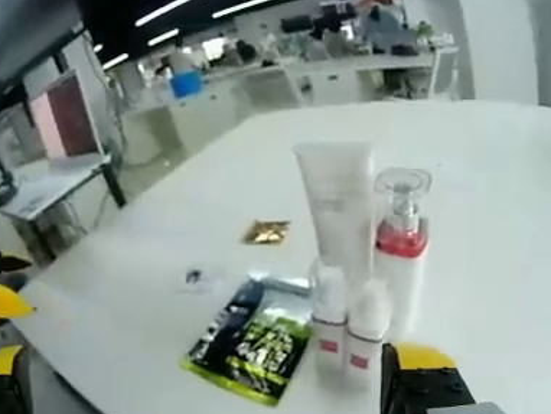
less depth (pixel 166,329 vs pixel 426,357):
pixel 426,357
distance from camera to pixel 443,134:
68.4 cm
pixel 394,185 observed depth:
19.5 cm
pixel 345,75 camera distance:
224.0 cm
